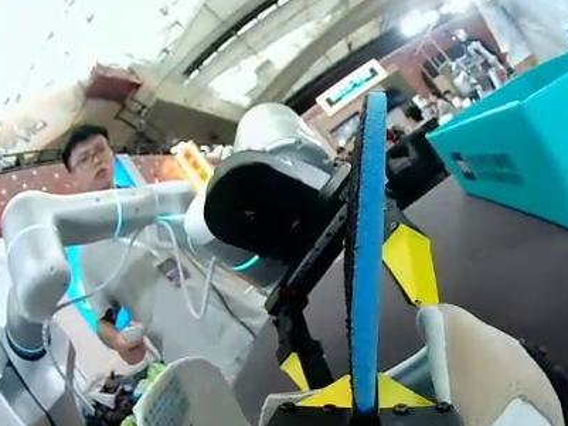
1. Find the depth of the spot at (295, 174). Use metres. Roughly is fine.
0.21 metres.
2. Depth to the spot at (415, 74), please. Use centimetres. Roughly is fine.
605 centimetres.
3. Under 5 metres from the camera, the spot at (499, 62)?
Yes.
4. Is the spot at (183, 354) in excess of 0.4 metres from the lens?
Yes.
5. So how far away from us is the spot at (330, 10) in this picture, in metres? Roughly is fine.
5.77 metres.
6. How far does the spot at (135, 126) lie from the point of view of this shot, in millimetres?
5682 millimetres.
